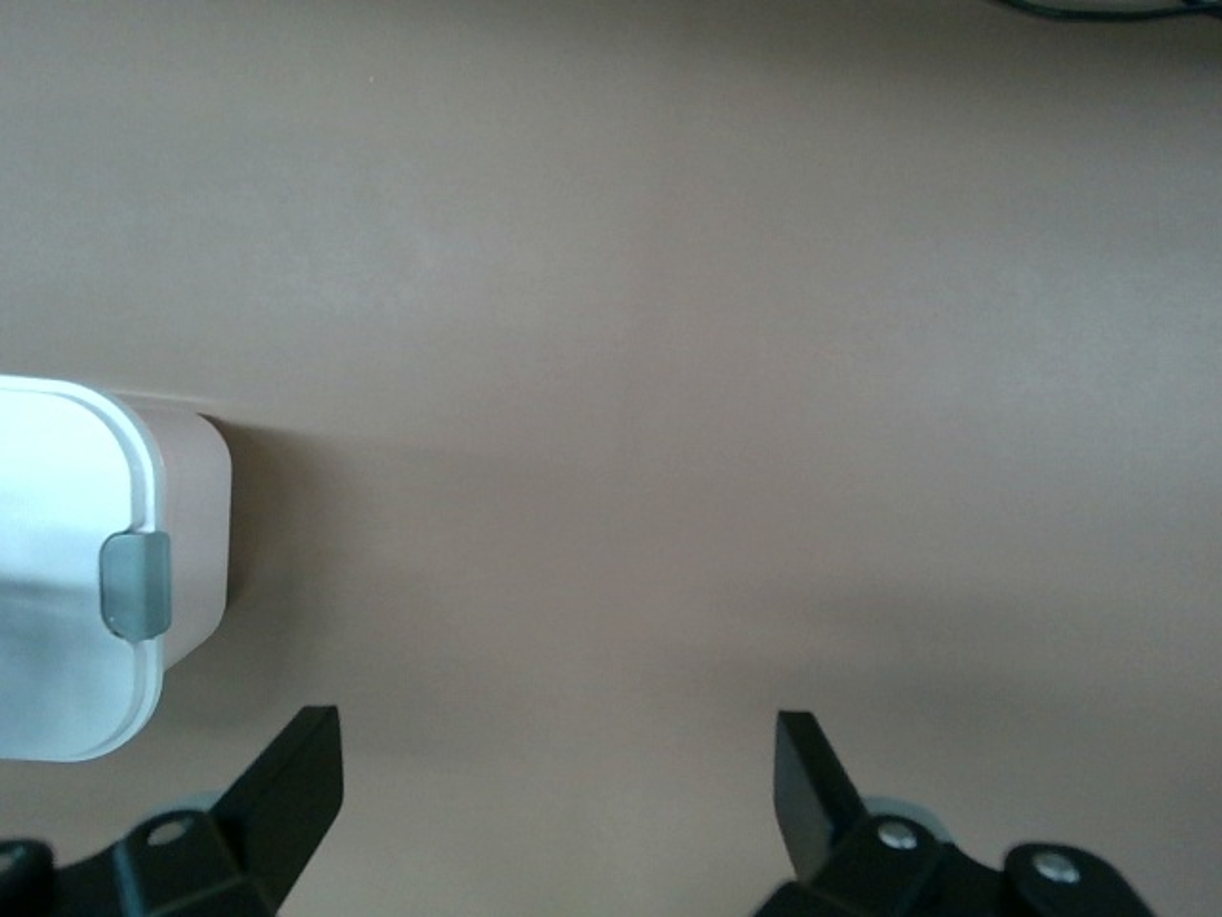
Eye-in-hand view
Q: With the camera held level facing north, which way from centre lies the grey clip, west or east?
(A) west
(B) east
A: A
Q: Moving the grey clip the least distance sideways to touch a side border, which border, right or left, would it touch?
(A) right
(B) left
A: B
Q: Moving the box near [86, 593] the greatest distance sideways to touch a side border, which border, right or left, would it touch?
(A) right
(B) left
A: A
